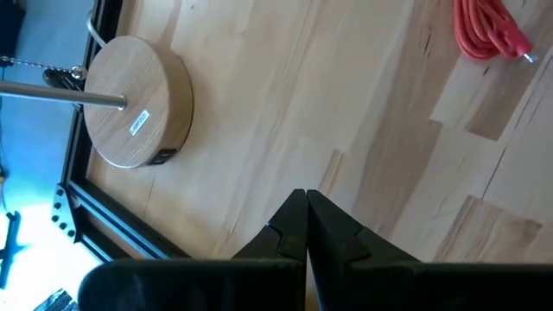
camera to the surface at column 324, row 62 distance pls
Reply in plain English.
Answer: In camera coordinates, the surface at column 324, row 62 has a depth of 235 mm.
In this picture, how far from the camera is the surface at column 19, row 32? Reply in plain English.
Answer: Measured from the camera, the surface at column 19, row 32 is 2050 mm away.
Between the surface at column 92, row 177 and the surface at column 19, row 32, how far is it? Reply in plain English.
Answer: The actual distance between the surface at column 19, row 32 and the surface at column 92, row 177 is close to 2545 mm.
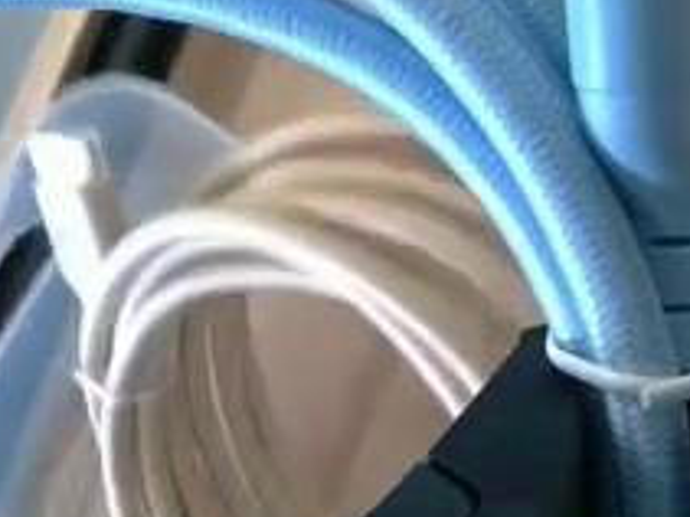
camera to the surface at column 636, row 505 distance pls
Reply in plain English.
Answer: In camera coordinates, the surface at column 636, row 505 has a depth of 85 mm.
In this picture, how far from the camera is the surface at column 557, row 178? Reply in plain English.
Answer: Measured from the camera, the surface at column 557, row 178 is 85 mm away.
Between the surface at column 358, row 322 and the surface at column 652, row 161, how far is it? Reply in plain English.
Answer: The actual distance between the surface at column 652, row 161 and the surface at column 358, row 322 is close to 218 mm.
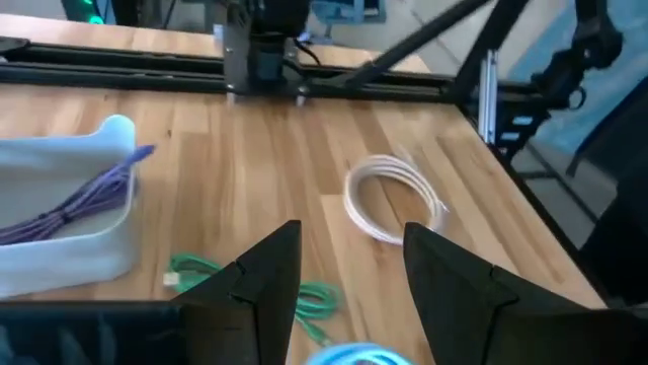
camera to the surface at column 57, row 180 distance pls
Reply in plain English.
Answer: In camera coordinates, the surface at column 57, row 180 has a depth of 328 mm.
In this picture, how far from the camera is the surface at column 397, row 129? Reply in plain English.
Answer: Measured from the camera, the surface at column 397, row 129 is 543 mm away.
Between the surface at column 267, row 229 and the surface at column 57, row 180, how far is it? Reply in plain English.
Answer: The actual distance between the surface at column 57, row 180 and the surface at column 267, row 229 is close to 217 mm.
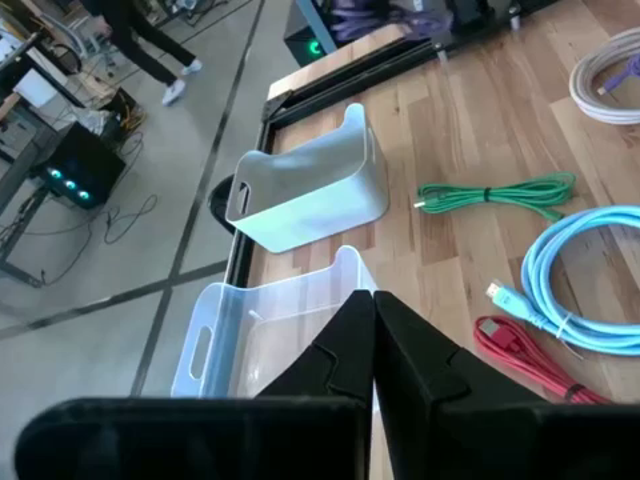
camera to the surface at column 386, row 172 distance pls
Reply in plain English.
Answer: In camera coordinates, the surface at column 386, row 172 has a depth of 550 mm.
In this picture, how far from the camera is the surface at column 103, row 336? Reply in plain English.
Answer: Measured from the camera, the surface at column 103, row 336 is 2352 mm away.
Between the surface at column 83, row 388 and the surface at column 615, row 386, how far is it? Reply in plain English.
Answer: The actual distance between the surface at column 615, row 386 and the surface at column 83, row 388 is close to 2402 mm.
